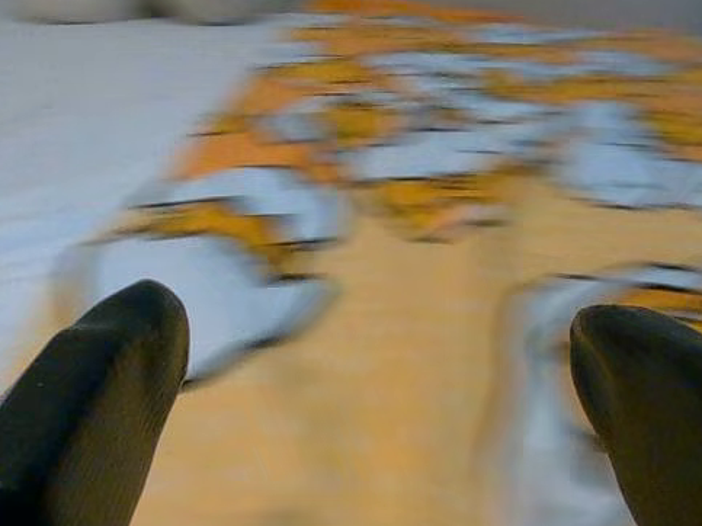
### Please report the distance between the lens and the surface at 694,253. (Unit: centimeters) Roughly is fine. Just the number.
36

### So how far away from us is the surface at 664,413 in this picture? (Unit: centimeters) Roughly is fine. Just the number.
8

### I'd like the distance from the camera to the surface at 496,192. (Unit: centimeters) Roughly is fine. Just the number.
43

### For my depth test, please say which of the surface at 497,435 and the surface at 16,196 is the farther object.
surface at 16,196

